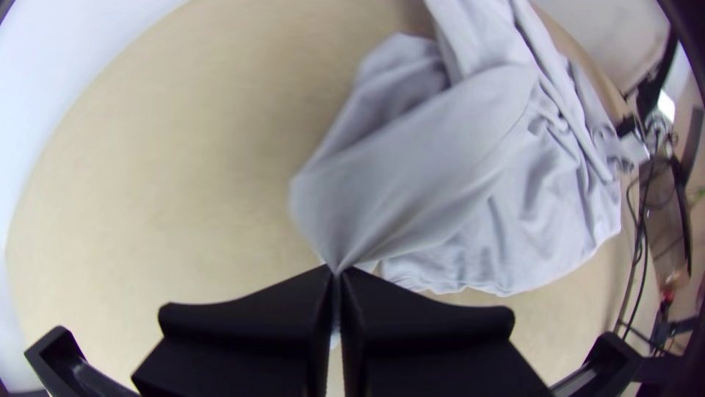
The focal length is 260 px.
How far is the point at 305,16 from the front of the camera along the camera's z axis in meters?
0.230

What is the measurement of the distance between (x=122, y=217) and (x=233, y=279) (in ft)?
0.408

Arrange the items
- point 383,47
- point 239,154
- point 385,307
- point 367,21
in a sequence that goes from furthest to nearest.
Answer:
point 367,21 > point 383,47 > point 239,154 > point 385,307

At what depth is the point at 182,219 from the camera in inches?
6.43

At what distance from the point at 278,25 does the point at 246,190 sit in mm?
194

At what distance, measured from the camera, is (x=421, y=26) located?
23.2 centimetres

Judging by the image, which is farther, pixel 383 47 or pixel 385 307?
pixel 383 47

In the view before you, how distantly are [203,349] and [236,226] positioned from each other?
0.437 feet

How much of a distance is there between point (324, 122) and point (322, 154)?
30 millimetres

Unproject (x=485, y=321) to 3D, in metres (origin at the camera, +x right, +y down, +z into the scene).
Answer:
(0.027, 0.022, 0.037)

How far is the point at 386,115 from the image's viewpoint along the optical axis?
179 mm

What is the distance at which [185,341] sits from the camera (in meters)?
0.038

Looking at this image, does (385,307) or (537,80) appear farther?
(537,80)

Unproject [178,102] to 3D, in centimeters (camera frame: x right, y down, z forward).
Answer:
(-15.1, -9.5, 19.4)

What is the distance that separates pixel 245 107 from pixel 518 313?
27.7 centimetres

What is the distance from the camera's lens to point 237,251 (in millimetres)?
158

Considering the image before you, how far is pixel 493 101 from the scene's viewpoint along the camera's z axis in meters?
0.162

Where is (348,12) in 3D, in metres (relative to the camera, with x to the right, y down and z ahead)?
(0.014, -0.219, 0.233)

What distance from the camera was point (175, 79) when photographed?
20.4cm

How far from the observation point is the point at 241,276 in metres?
0.154

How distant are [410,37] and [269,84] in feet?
0.459

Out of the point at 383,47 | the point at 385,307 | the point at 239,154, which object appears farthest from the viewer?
the point at 383,47

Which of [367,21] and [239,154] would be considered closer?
[239,154]
